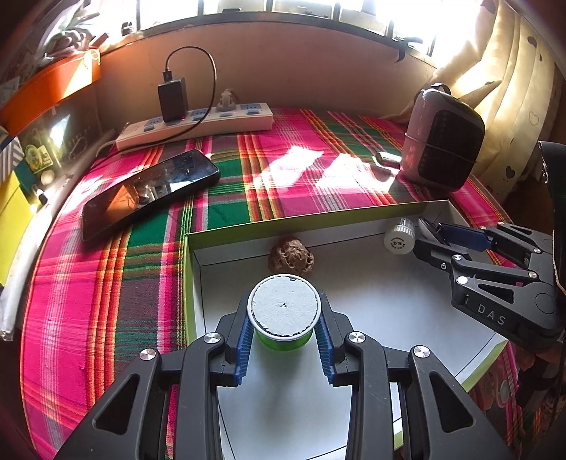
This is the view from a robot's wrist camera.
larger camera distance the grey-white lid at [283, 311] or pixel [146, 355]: The grey-white lid at [283, 311]
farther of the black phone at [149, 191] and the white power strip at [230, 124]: The white power strip
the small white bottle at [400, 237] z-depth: 15.4 centimeters
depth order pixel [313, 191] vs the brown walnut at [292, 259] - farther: Pixel [313, 191]
